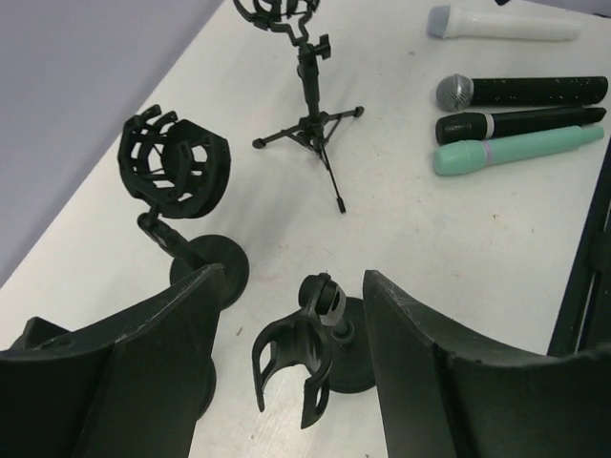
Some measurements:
the stand located at (323,336) left/right from fingers: 1.5 centimeters right.
forward gap from the jaw tips along the tool axis to the small tripod located at (306,133): 33.8 centimeters.
